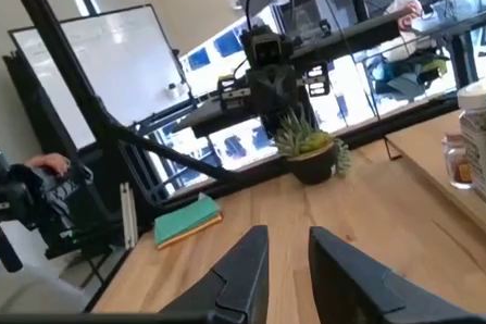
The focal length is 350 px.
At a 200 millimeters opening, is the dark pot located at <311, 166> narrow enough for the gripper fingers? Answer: yes
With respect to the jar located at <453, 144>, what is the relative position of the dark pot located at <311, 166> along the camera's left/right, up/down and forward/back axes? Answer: left by 106 millimeters, down by 14 millimeters, forward by 267 millimeters
